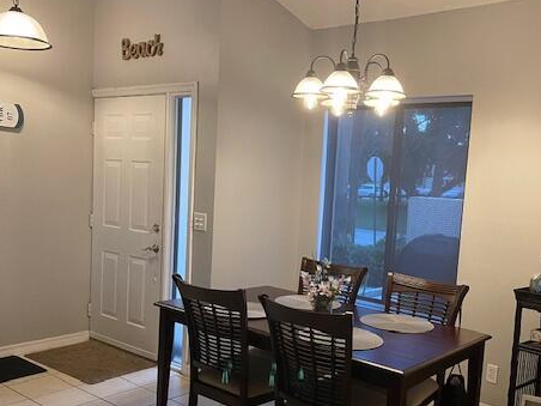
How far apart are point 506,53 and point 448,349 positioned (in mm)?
1973

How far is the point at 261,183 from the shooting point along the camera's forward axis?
434 cm

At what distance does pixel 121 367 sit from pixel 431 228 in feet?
8.09

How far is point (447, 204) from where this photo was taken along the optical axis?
398 centimetres

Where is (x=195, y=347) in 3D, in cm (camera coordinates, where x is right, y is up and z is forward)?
(-37, -72, 290)

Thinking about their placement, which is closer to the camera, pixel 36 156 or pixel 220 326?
pixel 220 326

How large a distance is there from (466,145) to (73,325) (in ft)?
11.1

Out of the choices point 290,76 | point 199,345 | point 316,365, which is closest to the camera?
point 316,365

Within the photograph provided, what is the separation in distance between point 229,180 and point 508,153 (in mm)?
1835

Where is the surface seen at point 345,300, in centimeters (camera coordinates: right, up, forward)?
(45, -58, 345)

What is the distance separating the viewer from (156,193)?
4430 millimetres

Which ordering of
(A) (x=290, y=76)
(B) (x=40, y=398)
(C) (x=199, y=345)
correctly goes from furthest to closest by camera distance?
(A) (x=290, y=76), (B) (x=40, y=398), (C) (x=199, y=345)

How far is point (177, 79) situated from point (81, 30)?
1.09 meters

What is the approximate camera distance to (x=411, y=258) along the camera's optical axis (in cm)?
419

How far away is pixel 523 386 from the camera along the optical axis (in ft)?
10.5

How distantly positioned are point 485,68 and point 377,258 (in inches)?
61.6

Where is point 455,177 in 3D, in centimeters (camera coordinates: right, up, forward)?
(126, 17, 394)

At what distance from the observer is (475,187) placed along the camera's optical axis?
3677mm

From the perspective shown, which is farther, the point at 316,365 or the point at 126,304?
the point at 126,304

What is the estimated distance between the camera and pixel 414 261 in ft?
13.7

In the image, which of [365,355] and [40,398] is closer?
[365,355]

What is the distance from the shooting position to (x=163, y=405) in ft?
10.3

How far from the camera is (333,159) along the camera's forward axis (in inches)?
182
